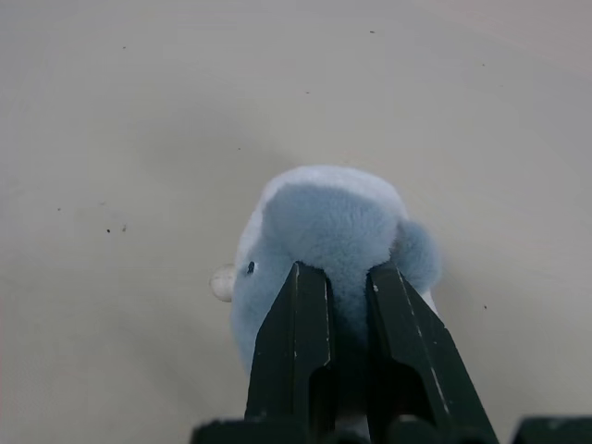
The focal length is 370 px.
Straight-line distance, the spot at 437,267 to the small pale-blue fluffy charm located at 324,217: 0.036 m.
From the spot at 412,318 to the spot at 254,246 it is 0.046 m.
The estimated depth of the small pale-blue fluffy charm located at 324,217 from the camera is 0.083 m.
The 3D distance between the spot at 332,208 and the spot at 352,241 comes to 0.009 m.
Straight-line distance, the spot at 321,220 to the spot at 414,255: 0.028 m.
